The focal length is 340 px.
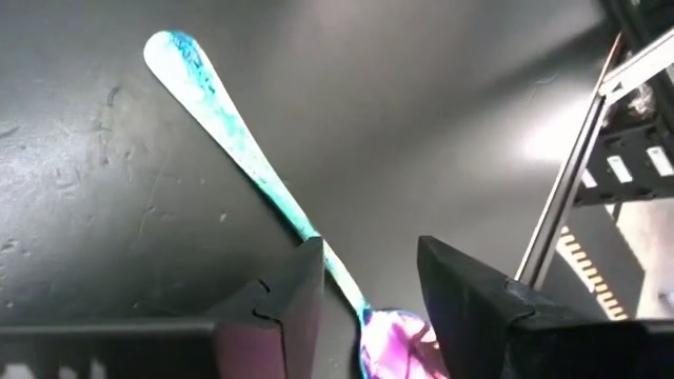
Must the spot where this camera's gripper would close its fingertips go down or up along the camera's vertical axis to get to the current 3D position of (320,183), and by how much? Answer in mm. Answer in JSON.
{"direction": "up", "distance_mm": 23}

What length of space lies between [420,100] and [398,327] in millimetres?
117

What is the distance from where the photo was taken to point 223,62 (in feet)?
0.434

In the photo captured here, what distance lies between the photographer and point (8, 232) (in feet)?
0.302

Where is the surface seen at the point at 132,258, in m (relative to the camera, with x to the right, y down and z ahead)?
(-0.065, 0.020, 0.105)

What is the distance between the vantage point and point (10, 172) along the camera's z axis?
0.094 metres

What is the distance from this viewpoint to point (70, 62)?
0.349 feet

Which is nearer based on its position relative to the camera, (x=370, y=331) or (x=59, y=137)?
(x=59, y=137)

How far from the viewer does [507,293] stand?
68 millimetres

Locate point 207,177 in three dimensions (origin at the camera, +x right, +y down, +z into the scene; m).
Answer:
(-0.047, -0.005, 0.121)

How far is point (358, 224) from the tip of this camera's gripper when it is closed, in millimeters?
42

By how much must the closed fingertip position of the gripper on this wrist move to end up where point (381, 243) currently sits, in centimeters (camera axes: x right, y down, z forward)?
(0.9, 0.4, 4.6)

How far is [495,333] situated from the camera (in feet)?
0.207

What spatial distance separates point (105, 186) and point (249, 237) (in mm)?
48

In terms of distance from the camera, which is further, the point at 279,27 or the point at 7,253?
the point at 279,27

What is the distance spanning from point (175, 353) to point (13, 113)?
10.6cm

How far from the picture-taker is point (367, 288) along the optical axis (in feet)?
0.484

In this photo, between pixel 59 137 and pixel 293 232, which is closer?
pixel 59 137

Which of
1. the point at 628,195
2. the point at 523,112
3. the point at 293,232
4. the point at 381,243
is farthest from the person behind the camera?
the point at 628,195

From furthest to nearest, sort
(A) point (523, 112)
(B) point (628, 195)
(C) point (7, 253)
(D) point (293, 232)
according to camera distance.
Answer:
(B) point (628, 195) > (A) point (523, 112) > (D) point (293, 232) > (C) point (7, 253)

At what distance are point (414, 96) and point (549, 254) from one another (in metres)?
0.138

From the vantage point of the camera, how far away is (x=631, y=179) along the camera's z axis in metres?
0.454

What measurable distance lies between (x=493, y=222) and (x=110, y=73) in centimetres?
19.6

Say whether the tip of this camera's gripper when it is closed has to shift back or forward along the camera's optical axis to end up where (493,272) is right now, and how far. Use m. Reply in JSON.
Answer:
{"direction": "back", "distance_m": 0.031}

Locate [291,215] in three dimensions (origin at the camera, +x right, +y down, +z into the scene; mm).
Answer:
(-19, 9, 134)

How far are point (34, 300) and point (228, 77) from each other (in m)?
0.093

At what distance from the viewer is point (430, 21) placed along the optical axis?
201 mm
